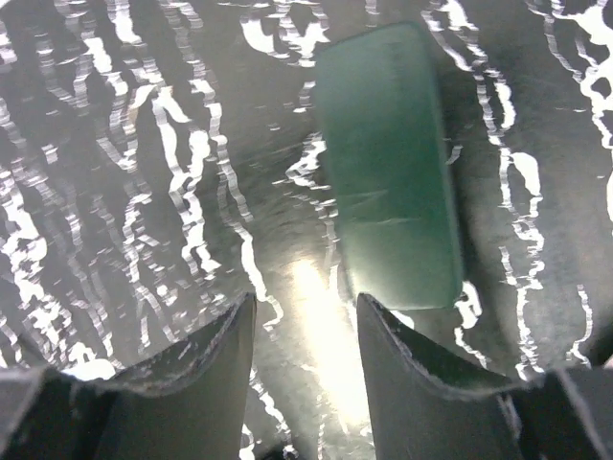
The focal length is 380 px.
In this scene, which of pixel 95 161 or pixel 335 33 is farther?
pixel 95 161

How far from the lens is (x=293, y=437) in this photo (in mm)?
316

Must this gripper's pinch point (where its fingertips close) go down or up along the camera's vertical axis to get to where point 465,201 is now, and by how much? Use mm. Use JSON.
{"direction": "up", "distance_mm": 39}

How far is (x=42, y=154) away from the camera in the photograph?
0.334 metres

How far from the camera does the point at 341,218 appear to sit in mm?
253

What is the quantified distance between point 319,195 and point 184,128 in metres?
0.116

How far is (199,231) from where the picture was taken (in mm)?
299

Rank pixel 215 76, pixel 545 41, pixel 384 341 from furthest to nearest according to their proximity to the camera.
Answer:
1. pixel 215 76
2. pixel 545 41
3. pixel 384 341

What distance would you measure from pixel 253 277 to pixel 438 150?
0.533ft

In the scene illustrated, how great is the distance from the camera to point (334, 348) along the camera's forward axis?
0.932 ft

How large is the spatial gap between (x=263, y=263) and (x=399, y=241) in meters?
0.105

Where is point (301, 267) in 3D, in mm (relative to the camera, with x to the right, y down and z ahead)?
(-7, 25, 278)

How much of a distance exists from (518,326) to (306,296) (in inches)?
5.64

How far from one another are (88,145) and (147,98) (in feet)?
0.246

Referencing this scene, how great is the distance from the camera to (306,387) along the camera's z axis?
0.300 m

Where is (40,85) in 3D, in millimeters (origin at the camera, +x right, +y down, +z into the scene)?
(-231, -127, 317)

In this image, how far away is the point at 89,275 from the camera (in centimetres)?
34.9

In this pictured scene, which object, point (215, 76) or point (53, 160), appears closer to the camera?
point (215, 76)

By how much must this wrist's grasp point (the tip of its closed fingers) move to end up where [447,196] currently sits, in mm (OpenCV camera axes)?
(83, -41, 72)

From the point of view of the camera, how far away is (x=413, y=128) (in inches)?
8.71

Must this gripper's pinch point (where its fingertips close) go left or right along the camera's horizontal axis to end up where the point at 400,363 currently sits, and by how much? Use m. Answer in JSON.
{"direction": "right", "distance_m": 0.021}

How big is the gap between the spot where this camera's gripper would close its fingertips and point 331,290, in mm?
128

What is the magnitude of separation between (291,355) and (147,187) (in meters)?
0.179

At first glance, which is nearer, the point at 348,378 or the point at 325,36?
the point at 325,36

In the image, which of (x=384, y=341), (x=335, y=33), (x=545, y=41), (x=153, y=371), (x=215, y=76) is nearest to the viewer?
(x=153, y=371)

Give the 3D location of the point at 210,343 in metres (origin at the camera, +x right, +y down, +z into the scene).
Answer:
(-0.022, 0.024, 0.083)

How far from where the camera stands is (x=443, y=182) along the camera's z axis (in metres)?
0.220
